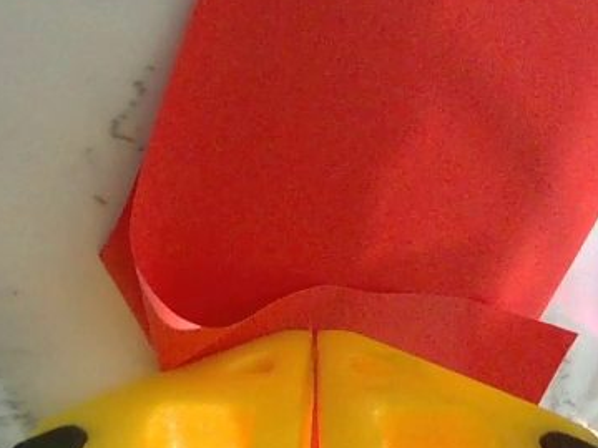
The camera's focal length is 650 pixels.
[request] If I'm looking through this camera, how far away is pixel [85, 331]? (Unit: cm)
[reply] 7.0
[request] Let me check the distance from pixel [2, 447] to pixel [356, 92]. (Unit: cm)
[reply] 5.4
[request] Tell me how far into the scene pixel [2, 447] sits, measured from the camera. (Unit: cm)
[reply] 7.1
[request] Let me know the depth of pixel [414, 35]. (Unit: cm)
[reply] 7.6
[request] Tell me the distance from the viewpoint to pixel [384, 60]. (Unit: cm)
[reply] 7.5
